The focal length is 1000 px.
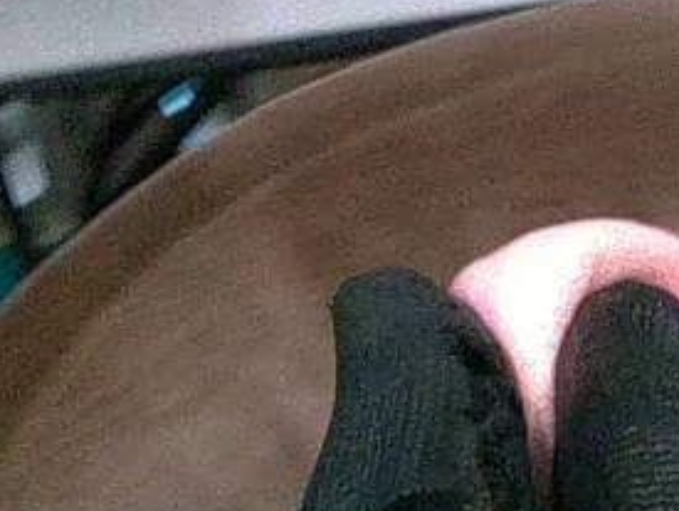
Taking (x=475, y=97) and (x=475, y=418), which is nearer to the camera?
(x=475, y=418)

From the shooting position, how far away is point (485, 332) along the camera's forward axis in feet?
0.265

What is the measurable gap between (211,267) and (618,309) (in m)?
0.446

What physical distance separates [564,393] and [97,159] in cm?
91.3

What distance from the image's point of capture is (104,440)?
1.540 feet

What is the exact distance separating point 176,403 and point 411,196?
0.160 metres

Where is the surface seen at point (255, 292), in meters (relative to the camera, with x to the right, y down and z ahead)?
(-0.041, 0.018, 0.518)

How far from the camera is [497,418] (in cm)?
6.9

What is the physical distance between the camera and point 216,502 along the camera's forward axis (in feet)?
1.587

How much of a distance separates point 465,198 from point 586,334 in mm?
456

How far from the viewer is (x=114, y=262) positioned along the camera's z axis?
0.520 meters

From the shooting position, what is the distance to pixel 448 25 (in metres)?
0.663

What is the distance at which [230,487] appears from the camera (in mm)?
489

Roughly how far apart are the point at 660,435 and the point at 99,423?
0.430 meters

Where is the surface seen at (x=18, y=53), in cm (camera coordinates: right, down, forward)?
(-25.7, -16.4, 83.4)

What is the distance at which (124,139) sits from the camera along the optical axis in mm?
962

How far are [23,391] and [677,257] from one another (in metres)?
0.412

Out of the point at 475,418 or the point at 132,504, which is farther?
the point at 132,504

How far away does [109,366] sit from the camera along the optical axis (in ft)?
1.589

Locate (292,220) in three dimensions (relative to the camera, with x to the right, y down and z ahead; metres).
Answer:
(-0.023, -0.018, 0.533)
